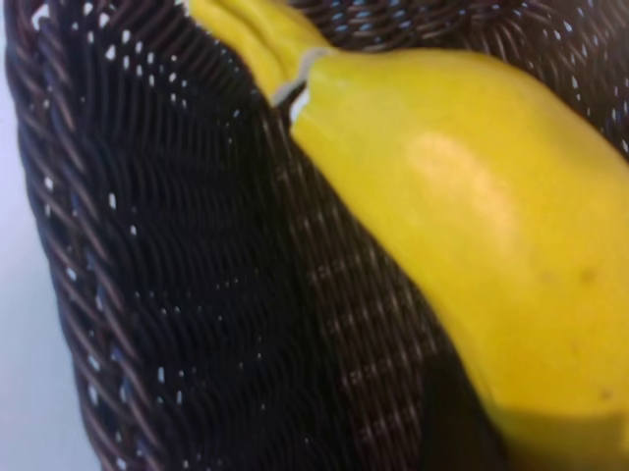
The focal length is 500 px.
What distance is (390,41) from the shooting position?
220 mm

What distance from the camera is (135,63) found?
0.18 metres

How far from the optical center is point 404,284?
0.691 ft

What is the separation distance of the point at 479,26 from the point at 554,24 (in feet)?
0.11

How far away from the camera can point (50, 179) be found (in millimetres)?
144

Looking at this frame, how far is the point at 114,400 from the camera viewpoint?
0.420 ft

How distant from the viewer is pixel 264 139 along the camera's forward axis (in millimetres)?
219

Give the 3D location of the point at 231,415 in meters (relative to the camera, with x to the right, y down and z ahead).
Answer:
(-0.027, 0.061, 0.162)

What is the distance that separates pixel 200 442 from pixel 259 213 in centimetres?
9.5

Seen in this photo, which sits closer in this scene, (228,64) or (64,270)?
(64,270)

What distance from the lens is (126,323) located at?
0.14 meters

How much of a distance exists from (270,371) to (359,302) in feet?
0.15

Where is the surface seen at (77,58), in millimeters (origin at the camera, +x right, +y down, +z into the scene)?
(-75, -52, 159)

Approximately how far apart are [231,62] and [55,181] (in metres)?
0.10

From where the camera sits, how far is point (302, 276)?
20.8cm

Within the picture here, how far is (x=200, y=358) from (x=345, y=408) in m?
0.07

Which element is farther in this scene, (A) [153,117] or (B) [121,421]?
(A) [153,117]

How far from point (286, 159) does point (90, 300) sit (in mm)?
105

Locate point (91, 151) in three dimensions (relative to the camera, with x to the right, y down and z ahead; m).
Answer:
(-0.068, -0.022, 0.153)

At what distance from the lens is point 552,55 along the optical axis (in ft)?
0.73

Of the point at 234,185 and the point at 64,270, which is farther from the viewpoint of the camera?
the point at 234,185
